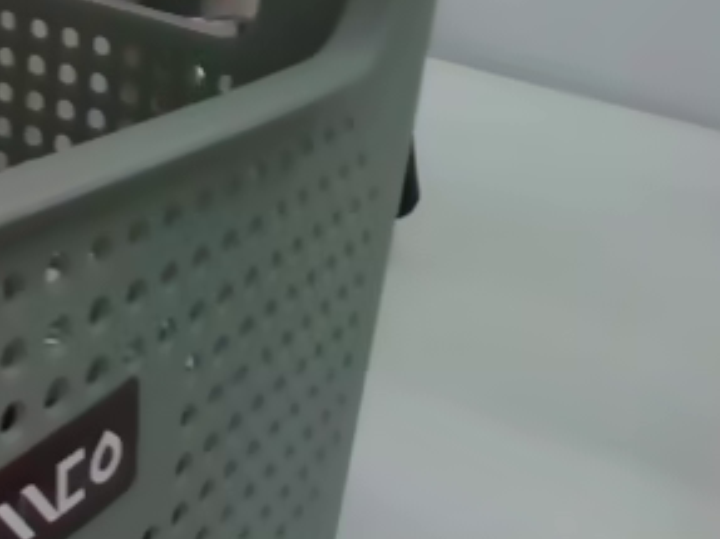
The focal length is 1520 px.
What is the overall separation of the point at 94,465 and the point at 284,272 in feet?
0.22

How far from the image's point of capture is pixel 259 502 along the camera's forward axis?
31.4cm

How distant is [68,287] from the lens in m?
0.22

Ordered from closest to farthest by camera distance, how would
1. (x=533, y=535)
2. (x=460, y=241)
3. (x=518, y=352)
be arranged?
(x=533, y=535), (x=518, y=352), (x=460, y=241)

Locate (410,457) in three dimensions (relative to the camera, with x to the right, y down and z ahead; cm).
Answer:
(1.6, 5.8, 46.9)

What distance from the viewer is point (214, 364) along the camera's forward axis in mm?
273

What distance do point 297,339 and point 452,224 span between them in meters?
0.37

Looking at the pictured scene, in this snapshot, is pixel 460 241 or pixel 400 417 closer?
pixel 400 417

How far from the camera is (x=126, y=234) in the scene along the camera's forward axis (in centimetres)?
23.2

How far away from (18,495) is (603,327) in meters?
0.39

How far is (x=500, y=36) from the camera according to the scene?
937mm

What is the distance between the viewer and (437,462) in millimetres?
468

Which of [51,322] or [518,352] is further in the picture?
[518,352]

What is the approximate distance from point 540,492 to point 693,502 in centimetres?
4.9

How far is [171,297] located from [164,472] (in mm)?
35

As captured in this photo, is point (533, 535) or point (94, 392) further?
point (533, 535)

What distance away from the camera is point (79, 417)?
0.769 feet

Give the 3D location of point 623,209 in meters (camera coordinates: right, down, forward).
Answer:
(0.124, -0.028, 0.722)

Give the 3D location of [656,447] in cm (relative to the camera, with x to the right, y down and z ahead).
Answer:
(9.7, 5.8, 49.8)

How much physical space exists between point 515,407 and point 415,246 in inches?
5.61

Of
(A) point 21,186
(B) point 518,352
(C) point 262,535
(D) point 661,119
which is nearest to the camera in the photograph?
(A) point 21,186

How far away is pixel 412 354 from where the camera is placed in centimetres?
53.8

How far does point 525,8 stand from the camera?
3.035 ft
